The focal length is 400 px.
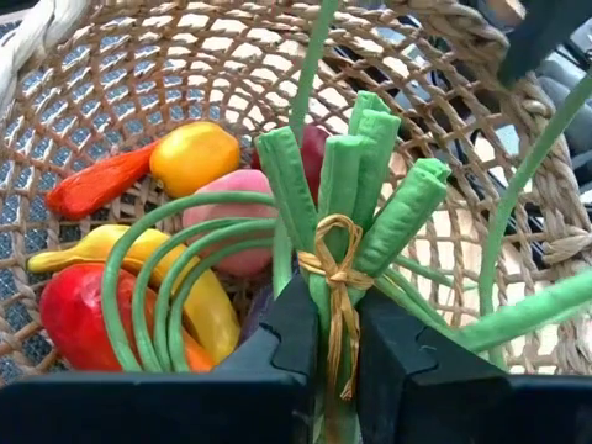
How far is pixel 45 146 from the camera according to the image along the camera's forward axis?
0.271 meters

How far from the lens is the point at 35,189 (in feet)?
0.849

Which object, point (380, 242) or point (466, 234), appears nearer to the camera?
point (380, 242)

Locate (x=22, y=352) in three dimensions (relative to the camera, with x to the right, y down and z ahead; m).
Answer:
(-0.149, 0.071, 0.217)

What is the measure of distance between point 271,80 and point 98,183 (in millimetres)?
156

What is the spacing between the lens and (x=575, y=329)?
0.596 ft

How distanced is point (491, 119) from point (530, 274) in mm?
95

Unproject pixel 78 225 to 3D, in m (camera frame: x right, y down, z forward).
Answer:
(-0.150, 0.002, 0.275)

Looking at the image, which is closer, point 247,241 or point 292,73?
point 247,241

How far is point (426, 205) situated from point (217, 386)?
0.069m

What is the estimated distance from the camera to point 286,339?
0.069 m

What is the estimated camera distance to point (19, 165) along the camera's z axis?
246mm

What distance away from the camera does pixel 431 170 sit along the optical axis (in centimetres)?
9.2

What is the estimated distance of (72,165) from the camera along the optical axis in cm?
28.3

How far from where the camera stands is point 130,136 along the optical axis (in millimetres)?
313

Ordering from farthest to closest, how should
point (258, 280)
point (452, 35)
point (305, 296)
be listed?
point (258, 280), point (452, 35), point (305, 296)

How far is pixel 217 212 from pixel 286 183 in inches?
6.25

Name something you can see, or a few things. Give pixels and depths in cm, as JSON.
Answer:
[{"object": "pink fruit", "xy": [227, 212], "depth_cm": 24.9}, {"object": "banana", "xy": [200, 307], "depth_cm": 23.5}, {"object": "lemon", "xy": [196, 157], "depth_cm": 29.3}, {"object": "red pepper", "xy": [83, 317], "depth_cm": 20.6}, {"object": "carrot", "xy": [95, 185], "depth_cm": 27.3}]
